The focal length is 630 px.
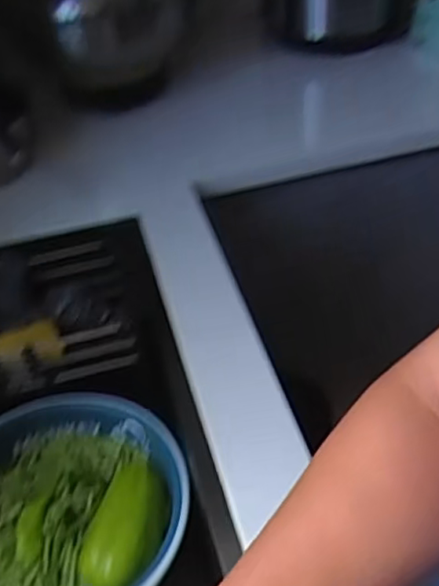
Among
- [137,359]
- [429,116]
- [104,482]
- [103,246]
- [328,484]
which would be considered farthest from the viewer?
[429,116]

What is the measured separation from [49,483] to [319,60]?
1031mm

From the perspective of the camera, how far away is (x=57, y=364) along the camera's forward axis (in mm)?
837

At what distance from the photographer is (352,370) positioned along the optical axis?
1.35 metres

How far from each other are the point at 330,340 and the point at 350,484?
0.99 m

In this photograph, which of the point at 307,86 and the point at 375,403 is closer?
the point at 375,403

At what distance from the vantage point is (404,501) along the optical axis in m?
0.34

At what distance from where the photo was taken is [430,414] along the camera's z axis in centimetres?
34.7

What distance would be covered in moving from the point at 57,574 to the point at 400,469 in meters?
0.52

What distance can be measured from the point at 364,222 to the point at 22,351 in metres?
0.67

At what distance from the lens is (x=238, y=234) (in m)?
1.17

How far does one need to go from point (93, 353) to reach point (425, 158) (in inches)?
27.69

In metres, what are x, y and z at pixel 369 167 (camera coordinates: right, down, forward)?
(0.265, -0.219, 1.132)

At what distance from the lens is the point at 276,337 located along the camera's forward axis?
1.30 metres

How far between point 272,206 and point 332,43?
47.4 centimetres

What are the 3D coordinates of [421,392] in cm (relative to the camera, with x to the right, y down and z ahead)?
(11.3, 5.5, 35.1)

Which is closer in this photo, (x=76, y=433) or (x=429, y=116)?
(x=76, y=433)

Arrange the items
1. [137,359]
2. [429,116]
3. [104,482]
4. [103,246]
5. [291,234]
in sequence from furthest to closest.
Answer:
[429,116], [291,234], [103,246], [137,359], [104,482]

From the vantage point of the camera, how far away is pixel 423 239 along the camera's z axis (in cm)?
123.0

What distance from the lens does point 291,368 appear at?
1338 mm

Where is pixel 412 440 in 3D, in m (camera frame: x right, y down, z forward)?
(0.107, 0.081, 0.345)

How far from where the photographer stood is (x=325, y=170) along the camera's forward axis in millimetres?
1117

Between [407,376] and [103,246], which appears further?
[103,246]
